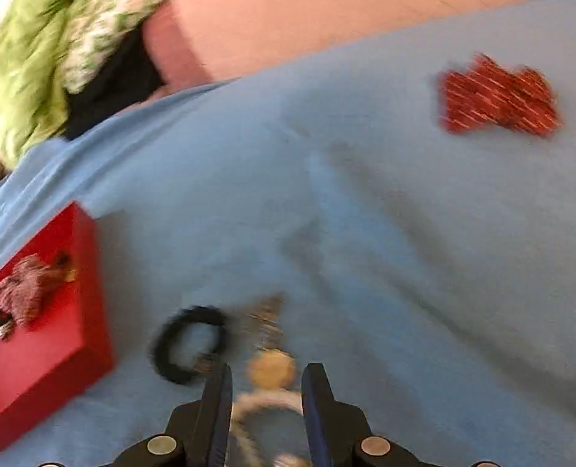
### Which sits closer to the camera, pixel (545, 428) or pixel (217, 60), in this frame?
Pixel (545, 428).

### How far is pixel (57, 223) from where the picture was taken? Spell it out.
Thirty-nine centimetres.

### Measure pixel (545, 428) to pixel (217, 60), straight line. Spell it out.
Fifty-nine centimetres.

### If you measured straight from pixel (50, 57) to pixel (257, 243) with a ruler, what would you get? Spell it out.
Sixty-five centimetres.

### Pixel (50, 57) is less than 20 centimetres from camera, true? Answer yes or no.
No.

### Depth estimate for pixel (257, 243), please. Spell it out.
Twenty-six centimetres.

### Determine whether pixel (323, 131) or pixel (472, 21) is closer to the camera.
Pixel (323, 131).

